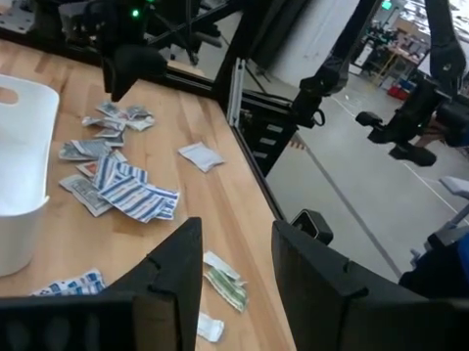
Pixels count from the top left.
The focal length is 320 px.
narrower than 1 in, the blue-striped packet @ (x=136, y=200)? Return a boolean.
False
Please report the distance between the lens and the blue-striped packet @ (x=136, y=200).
36.2 cm
